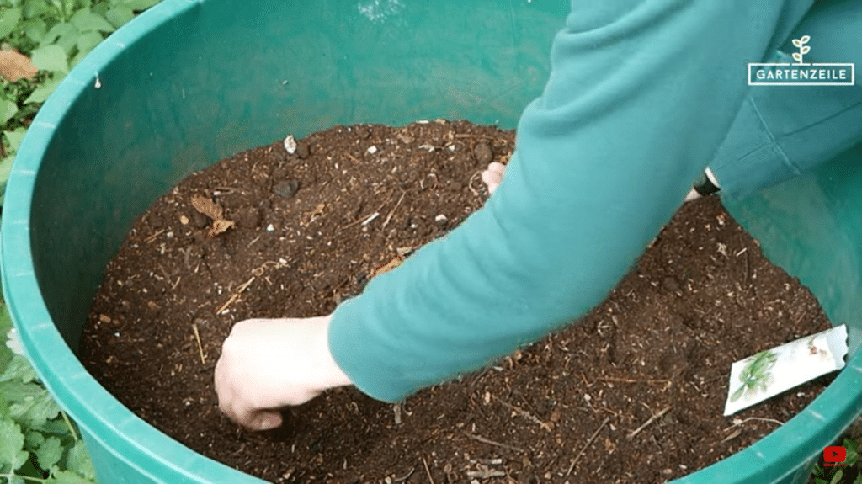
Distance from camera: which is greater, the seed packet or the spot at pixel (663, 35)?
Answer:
The seed packet
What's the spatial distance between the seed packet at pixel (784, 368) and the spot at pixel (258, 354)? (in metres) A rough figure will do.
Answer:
0.5 metres
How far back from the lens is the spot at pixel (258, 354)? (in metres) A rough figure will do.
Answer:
1.2 metres
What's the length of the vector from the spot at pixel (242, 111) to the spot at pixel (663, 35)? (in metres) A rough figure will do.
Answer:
0.8 metres
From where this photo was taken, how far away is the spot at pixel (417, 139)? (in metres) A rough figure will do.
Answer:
1.7 metres
